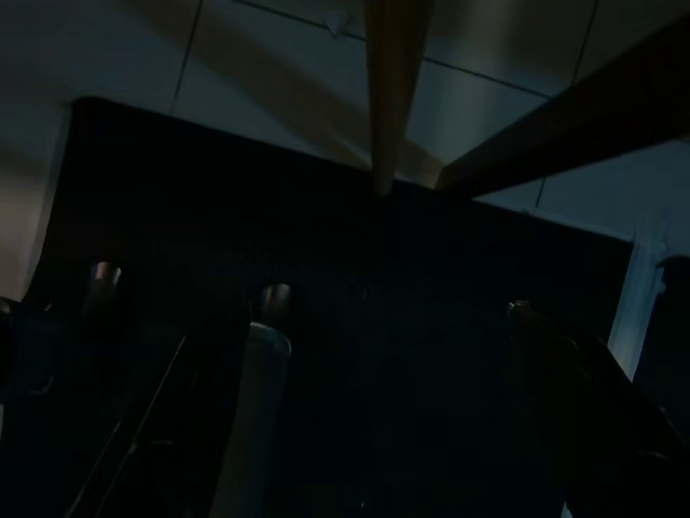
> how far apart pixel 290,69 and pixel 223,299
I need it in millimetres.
~366 mm
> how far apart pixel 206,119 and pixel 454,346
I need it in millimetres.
~521 mm
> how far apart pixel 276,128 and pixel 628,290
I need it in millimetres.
~619 mm
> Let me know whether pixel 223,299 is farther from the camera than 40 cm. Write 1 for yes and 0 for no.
1
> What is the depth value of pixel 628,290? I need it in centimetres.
~70.5 cm
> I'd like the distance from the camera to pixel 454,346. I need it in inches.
~27.1 in
